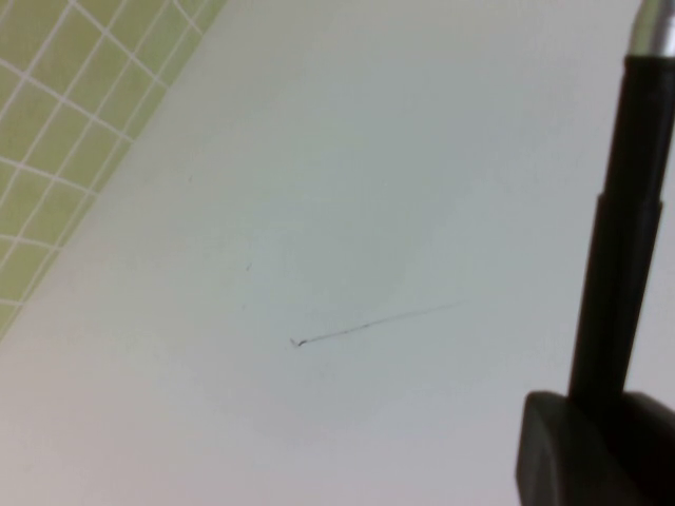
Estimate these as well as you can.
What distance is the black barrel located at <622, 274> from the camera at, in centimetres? 9.6
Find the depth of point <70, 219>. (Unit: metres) 0.460
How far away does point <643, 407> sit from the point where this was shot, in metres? 0.107
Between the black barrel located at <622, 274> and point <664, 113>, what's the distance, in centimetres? 2.3
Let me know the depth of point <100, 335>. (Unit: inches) 18.1
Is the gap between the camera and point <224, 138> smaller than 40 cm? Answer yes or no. No.
